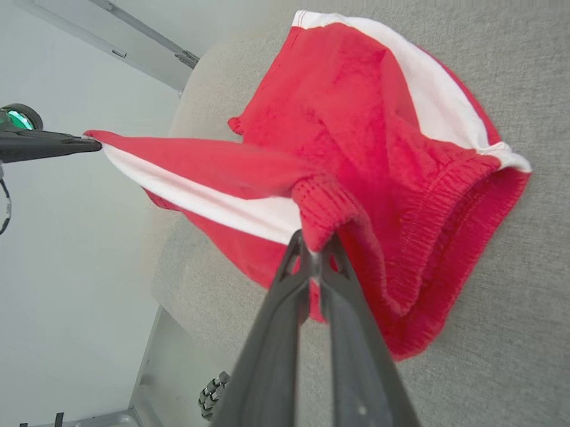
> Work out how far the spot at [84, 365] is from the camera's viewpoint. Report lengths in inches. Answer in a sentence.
The distance between the lens and the spot at [84, 365] is 40.4 in.
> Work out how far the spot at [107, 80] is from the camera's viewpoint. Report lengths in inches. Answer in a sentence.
The distance between the lens and the spot at [107, 80] is 34.9 in.
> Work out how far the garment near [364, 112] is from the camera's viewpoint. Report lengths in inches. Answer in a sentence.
The distance between the lens and the garment near [364, 112] is 8.3 in.
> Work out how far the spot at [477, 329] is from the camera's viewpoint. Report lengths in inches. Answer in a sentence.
The distance between the lens and the spot at [477, 329] is 5.7 in.
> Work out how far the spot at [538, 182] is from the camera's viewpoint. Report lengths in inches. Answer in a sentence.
The distance between the lens and the spot at [538, 182] is 5.5 in.
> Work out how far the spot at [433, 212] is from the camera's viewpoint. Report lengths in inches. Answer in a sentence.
The distance between the lens and the spot at [433, 212] is 5.9 in.
